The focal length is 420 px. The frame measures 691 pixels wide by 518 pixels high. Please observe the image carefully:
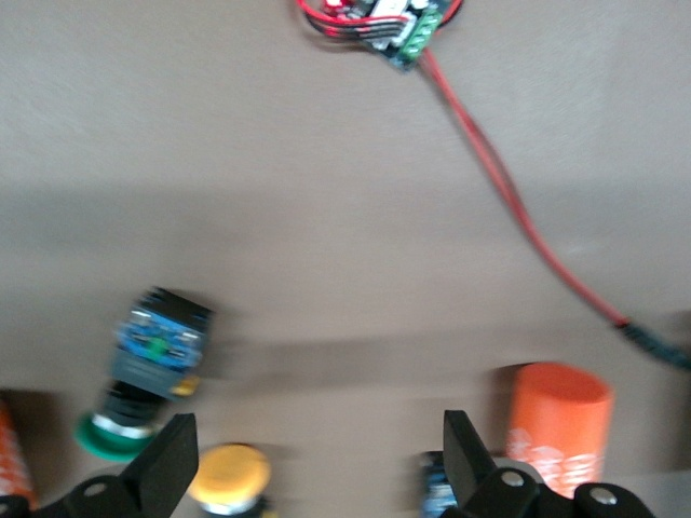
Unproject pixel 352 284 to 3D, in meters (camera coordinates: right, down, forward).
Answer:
(0.002, 0.011, 0.225)

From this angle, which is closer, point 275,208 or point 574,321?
point 275,208

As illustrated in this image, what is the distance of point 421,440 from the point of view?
255 mm

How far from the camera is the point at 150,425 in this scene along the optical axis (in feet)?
0.68

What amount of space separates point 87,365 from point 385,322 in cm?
16.3

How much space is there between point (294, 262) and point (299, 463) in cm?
12.4

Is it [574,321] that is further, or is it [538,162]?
[574,321]

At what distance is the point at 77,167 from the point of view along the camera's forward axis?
19.7cm

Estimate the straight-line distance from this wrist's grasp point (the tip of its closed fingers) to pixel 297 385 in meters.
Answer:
0.08

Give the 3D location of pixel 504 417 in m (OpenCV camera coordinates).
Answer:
(0.097, 0.095, 0.258)

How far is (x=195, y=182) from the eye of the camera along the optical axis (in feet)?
0.67

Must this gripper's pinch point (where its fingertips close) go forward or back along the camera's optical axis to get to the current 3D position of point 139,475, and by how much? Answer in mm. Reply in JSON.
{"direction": "back", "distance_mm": 51}

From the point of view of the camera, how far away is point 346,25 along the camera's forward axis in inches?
7.10

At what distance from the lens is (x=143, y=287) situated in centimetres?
21.6

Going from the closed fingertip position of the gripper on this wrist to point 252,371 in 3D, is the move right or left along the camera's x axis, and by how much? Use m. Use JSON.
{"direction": "left", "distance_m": 0.044}

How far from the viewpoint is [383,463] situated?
0.841 ft

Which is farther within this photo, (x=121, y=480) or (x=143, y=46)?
(x=143, y=46)

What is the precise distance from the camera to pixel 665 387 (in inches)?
10.42

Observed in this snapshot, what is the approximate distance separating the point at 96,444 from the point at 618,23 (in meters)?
0.33

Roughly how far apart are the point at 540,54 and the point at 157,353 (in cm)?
23.6

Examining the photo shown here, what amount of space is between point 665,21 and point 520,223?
0.12m

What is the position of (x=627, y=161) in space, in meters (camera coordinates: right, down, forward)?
(0.151, -0.056, 0.225)

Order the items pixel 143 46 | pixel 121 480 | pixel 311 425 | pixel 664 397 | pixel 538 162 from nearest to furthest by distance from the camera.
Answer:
pixel 121 480 → pixel 143 46 → pixel 538 162 → pixel 311 425 → pixel 664 397

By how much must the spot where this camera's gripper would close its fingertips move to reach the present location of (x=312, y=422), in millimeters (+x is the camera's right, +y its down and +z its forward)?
(-11, 31, 80)

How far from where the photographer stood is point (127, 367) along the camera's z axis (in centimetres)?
19.5

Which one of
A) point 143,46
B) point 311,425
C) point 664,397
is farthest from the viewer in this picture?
point 664,397

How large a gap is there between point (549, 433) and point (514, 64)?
0.625 feet
